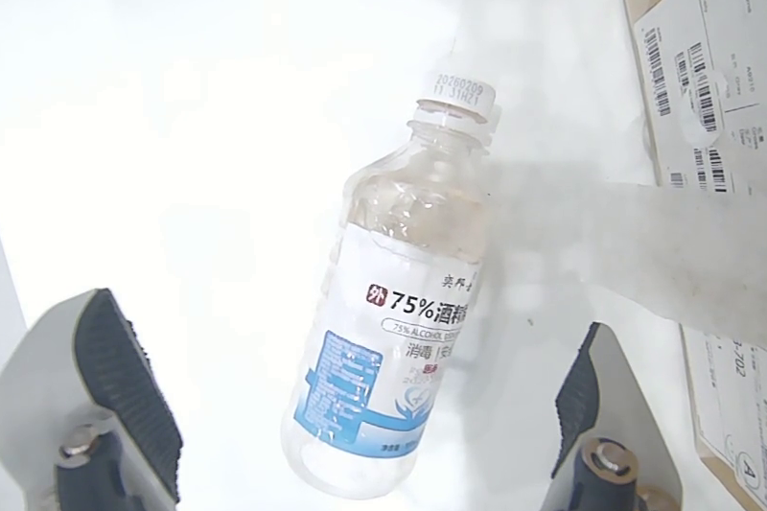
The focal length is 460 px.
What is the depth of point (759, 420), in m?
0.160
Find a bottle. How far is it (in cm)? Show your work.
Location: (384, 333)
Edge pixels: (343, 498), (454, 78)
Size in the image = √((454 − 343)² + (498 − 78)²) = 434 px
Real size ≈ 17.4 cm
Distance = focal length × real size / size in the image = 460 × 17.4 / 434 = 18.4 cm
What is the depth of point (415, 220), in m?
0.165
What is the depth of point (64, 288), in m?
0.269
